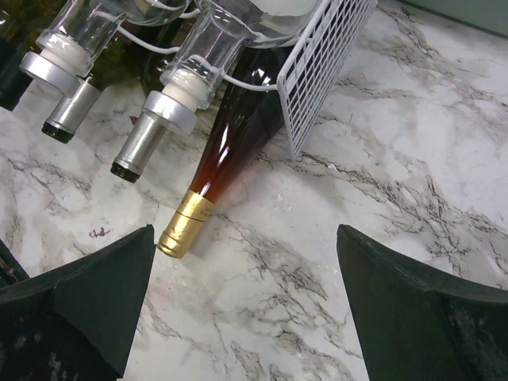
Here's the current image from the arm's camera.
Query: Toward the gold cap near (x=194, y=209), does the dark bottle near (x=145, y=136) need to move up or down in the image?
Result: down
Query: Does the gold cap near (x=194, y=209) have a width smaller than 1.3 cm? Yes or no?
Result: no
